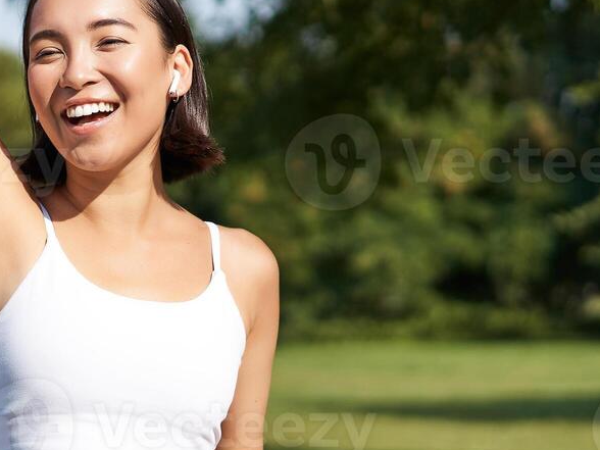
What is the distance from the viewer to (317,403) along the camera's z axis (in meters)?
27.3

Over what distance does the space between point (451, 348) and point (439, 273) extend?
977 centimetres

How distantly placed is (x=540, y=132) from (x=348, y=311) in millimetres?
7487

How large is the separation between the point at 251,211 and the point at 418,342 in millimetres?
5350

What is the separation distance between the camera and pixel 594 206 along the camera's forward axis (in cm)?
5259

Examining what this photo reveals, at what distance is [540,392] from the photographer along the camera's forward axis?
100 ft

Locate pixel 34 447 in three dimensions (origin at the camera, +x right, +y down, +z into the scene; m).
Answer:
(-0.29, 0.25, 2.33)

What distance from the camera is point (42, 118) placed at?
2.42 meters

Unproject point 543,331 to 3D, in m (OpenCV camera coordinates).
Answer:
(6.22, 2.74, 56.89)

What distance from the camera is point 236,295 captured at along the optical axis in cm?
254

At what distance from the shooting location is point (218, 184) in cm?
3147

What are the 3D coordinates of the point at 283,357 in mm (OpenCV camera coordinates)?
(-365, 2670, 43040)

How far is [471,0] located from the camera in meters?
9.76

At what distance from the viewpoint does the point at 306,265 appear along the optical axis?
57.8 m

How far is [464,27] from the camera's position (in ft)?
33.1

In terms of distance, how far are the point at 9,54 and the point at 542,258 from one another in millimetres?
17215
